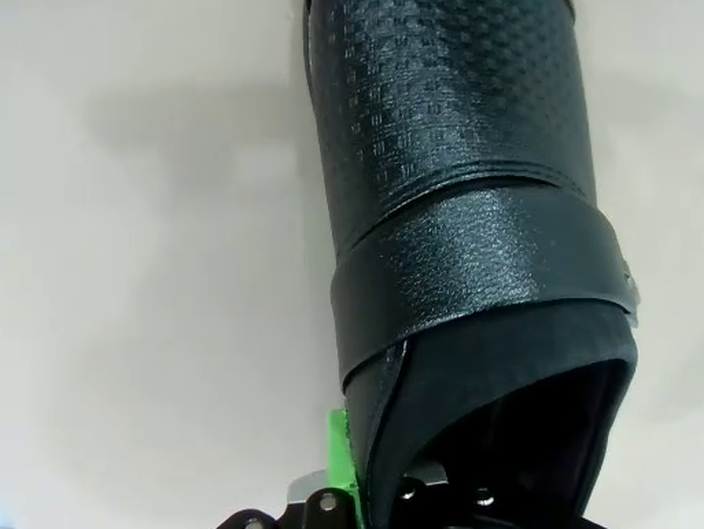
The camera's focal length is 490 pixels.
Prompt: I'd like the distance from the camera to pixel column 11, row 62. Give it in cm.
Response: About 13 centimeters.

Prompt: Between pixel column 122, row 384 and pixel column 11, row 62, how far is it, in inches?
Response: That's roughly 5 inches.

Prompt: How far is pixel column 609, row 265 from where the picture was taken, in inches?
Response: It's 4 inches away.

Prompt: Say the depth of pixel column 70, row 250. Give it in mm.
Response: Its depth is about 157 millimeters.

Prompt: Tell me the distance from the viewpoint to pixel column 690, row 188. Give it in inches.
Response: That's 7 inches.

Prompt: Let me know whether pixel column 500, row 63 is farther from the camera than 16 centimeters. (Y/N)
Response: N

